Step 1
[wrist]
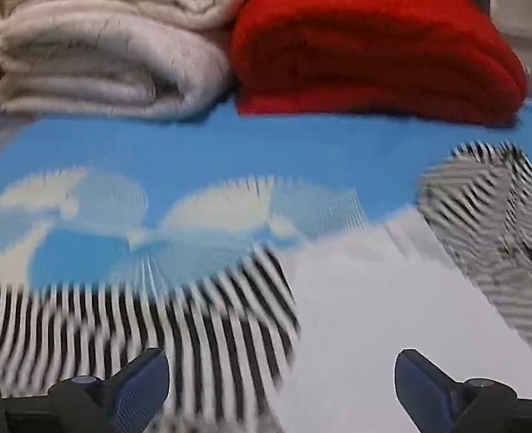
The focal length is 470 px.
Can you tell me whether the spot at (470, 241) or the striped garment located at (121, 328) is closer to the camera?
The striped garment located at (121, 328).
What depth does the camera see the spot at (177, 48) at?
82.8 cm.
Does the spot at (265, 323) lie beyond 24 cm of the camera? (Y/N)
Y.
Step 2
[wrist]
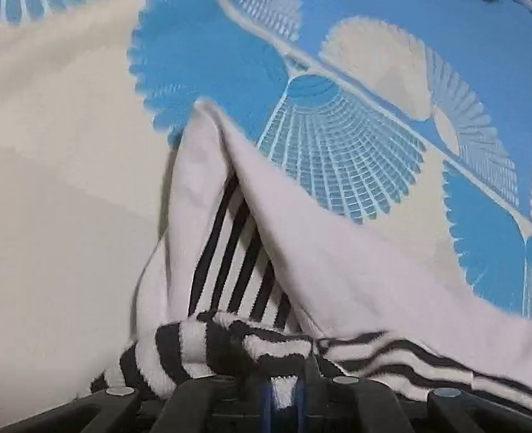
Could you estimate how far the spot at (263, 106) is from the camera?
34.5 cm.
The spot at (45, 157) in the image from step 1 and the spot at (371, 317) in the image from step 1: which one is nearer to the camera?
The spot at (371, 317) in the image from step 1.
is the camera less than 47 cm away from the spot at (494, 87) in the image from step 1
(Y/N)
N.
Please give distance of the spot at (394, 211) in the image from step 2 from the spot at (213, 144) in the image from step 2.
17.0 cm.
